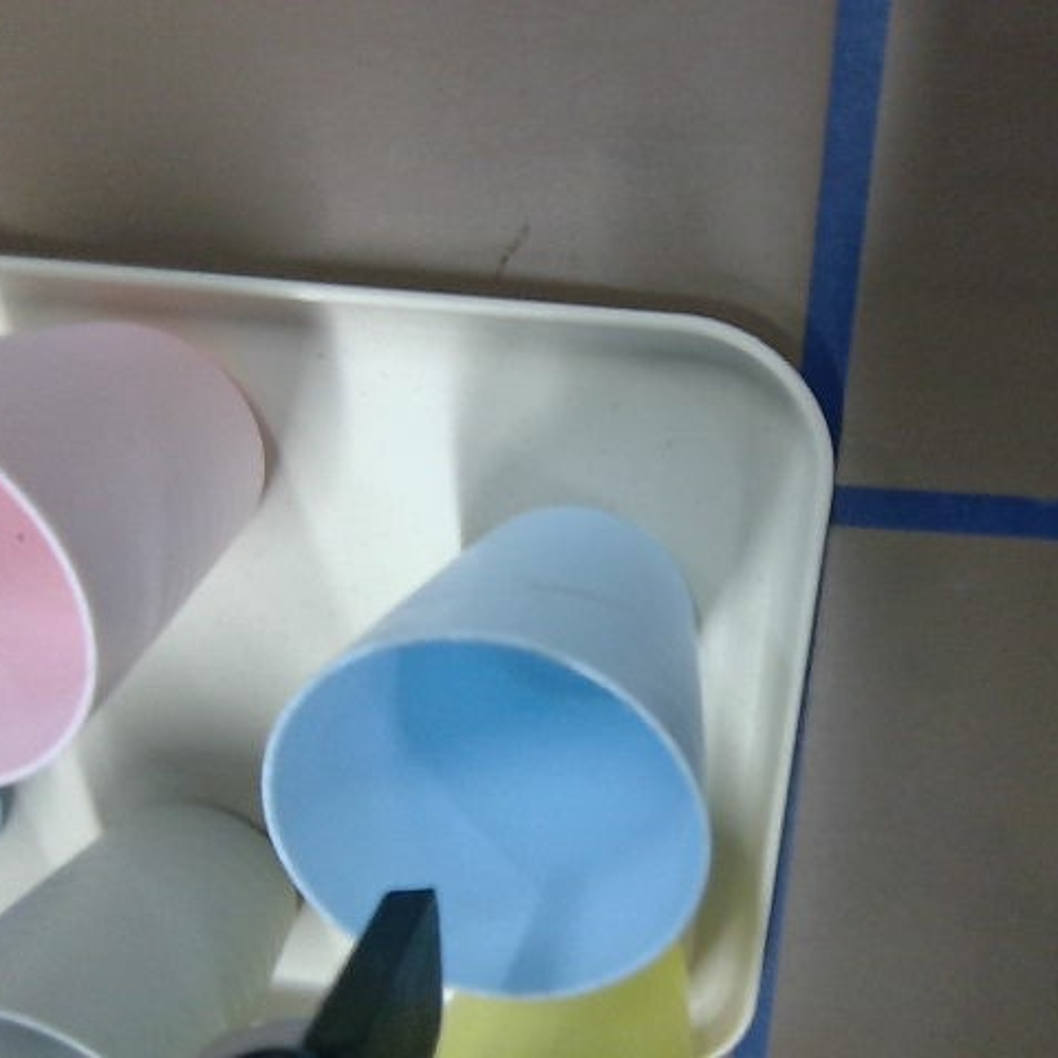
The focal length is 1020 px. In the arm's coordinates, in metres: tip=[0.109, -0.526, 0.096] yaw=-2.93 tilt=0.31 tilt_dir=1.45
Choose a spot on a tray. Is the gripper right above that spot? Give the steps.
Tray: at (424, 417)
Where the gripper would land: (768, 630)
Offset right in the picture ~ -0.079 m
Offset up in the picture ~ 0.051 m
Picture right, in the arm's axes = (cos(yaw), sin(yaw)) = (cos(-2.93), sin(-2.93)) = (-0.978, -0.210)
Picture up, in the arm's axes = (-sin(yaw), cos(yaw)) = (0.210, -0.978)
Move = offset right * picture right + offset up * picture up = -0.079 * (-0.978, -0.210) + 0.051 * (0.210, -0.978) = (0.088, -0.033) m
Goal = tip + move = (0.109, -0.526) + (0.088, -0.033) = (0.197, -0.559) m
Distance to move = sqrt(0.088**2 + (-0.033)**2) = 0.094 m
Lined up (within 0.02 m)? 0.094 >= 0.02, so no
